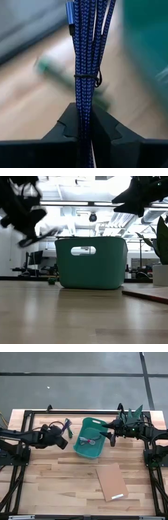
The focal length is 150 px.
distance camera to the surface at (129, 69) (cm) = 28.6
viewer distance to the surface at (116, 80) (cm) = 27.4
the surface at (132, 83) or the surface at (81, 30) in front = surface at (81, 30)
